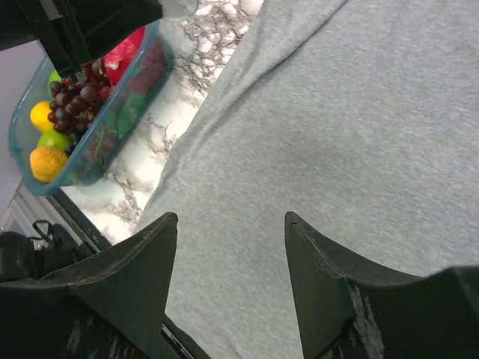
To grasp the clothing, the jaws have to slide right.
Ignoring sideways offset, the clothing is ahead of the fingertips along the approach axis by 0.193 meters.
